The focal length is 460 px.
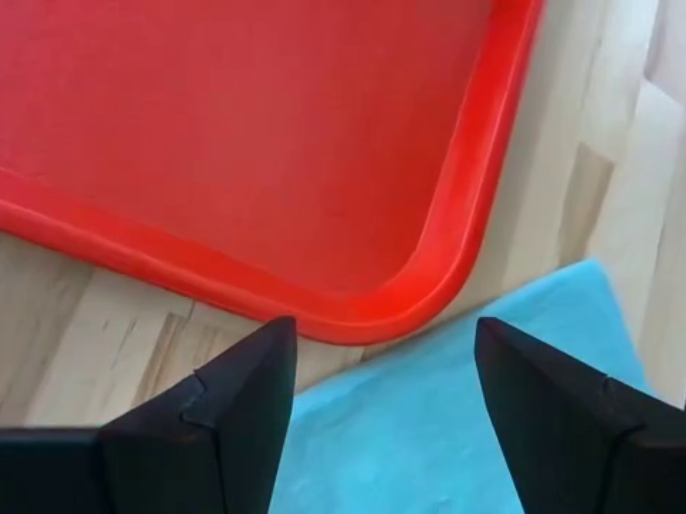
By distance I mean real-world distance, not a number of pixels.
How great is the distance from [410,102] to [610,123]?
15.1 centimetres

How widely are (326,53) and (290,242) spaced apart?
0.10m

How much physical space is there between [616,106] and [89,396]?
0.34m

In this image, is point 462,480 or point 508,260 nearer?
point 462,480

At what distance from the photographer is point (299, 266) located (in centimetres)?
21.1

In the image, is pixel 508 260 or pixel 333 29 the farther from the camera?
pixel 508 260

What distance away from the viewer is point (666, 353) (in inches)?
11.84

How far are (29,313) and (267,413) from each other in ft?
0.45

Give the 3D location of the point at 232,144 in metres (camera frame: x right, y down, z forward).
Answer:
(-0.049, -0.049, 0.204)

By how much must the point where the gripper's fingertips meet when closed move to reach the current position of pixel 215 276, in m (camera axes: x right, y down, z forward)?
(-0.062, -0.012, 0.075)

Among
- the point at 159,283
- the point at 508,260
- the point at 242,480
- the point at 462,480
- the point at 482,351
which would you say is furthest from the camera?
the point at 508,260

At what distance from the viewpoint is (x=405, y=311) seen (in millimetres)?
208

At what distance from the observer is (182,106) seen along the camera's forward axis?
198mm

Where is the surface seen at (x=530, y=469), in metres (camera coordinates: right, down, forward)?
(0.033, 0.038, 0.081)

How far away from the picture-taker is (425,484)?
0.719 ft

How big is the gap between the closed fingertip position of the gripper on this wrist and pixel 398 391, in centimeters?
11.8

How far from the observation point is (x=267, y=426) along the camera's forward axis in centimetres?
8.3

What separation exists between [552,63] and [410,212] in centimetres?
14.4

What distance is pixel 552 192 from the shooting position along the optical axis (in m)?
0.28

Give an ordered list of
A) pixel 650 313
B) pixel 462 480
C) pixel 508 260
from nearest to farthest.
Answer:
pixel 462 480 → pixel 508 260 → pixel 650 313

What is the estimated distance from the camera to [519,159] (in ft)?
0.88

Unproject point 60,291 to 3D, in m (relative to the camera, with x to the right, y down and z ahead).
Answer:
(-0.108, 0.013, 0.177)

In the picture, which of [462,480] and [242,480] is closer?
[242,480]

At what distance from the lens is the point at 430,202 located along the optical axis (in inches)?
9.41

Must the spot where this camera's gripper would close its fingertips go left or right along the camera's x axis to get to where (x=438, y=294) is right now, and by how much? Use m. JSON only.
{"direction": "right", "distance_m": 0.032}

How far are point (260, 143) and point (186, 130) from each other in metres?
0.03

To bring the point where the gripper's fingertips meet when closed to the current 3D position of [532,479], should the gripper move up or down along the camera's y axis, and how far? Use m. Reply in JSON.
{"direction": "down", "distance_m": 0.019}
